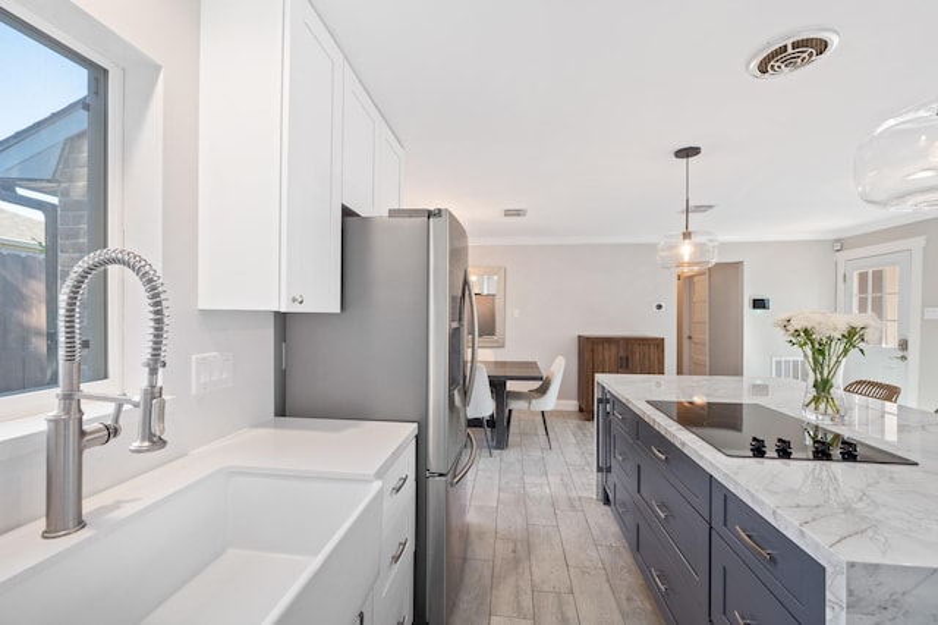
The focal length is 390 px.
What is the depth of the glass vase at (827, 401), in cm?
159.3
